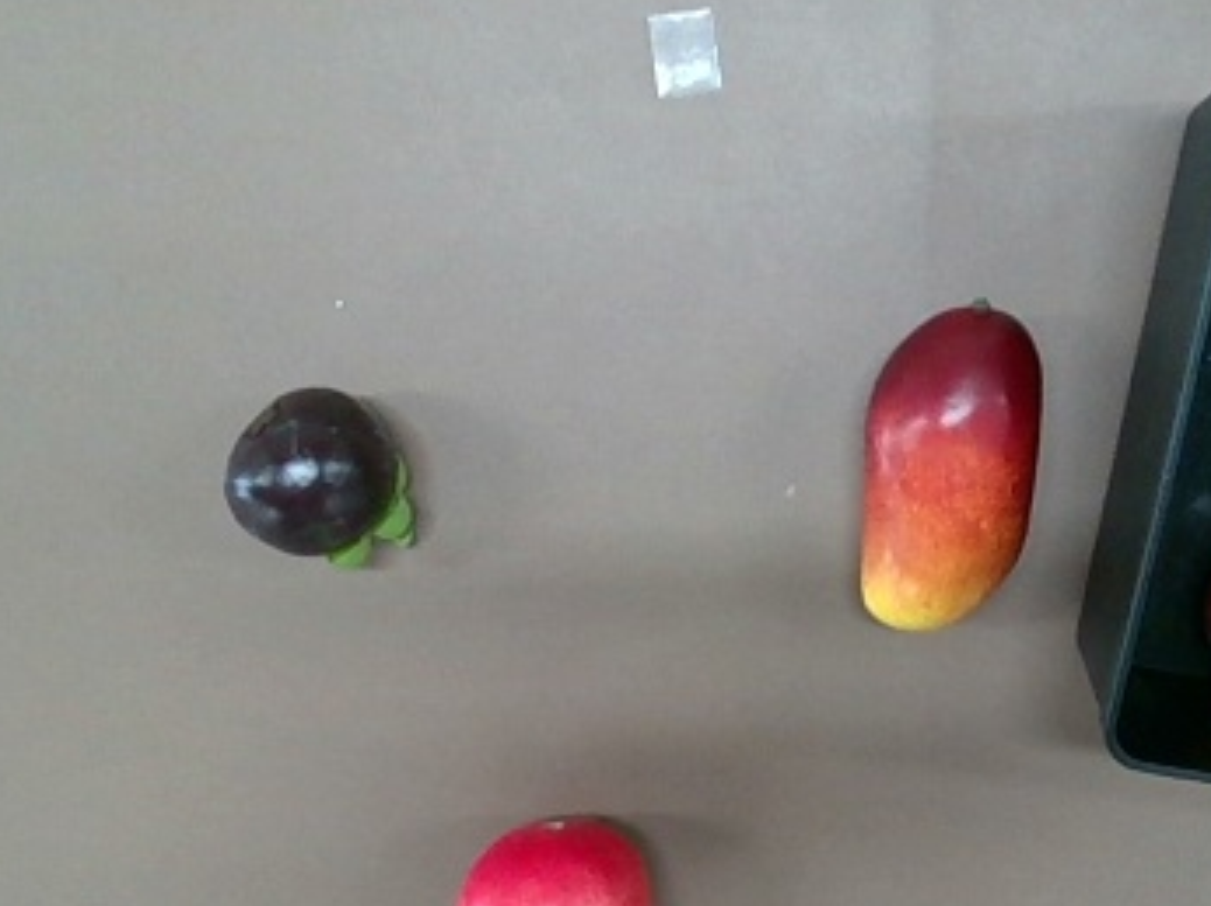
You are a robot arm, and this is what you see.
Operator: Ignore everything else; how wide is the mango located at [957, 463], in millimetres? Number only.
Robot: 60
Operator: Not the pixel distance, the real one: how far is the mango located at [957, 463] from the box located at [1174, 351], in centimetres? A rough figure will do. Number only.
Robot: 8
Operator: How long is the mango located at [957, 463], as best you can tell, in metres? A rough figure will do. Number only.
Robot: 0.11
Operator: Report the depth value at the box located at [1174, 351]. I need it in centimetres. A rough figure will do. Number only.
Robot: 45
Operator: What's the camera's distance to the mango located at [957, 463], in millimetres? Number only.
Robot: 474
